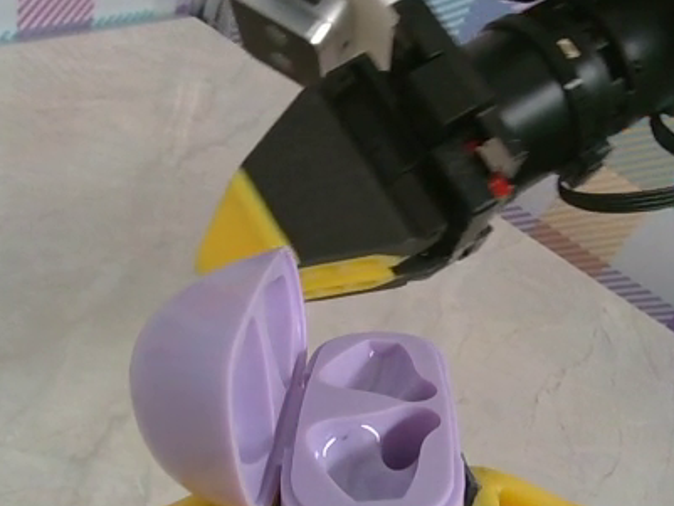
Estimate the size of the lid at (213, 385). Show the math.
Real size ~ 2.7 cm
Opposite edges: (188, 489), (243, 262)
Size in the image = sqrt((243 - 188)**2 + (489 - 262)**2) = 234 px
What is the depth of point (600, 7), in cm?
21.9
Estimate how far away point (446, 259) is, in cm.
23.4
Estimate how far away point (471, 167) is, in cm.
19.2
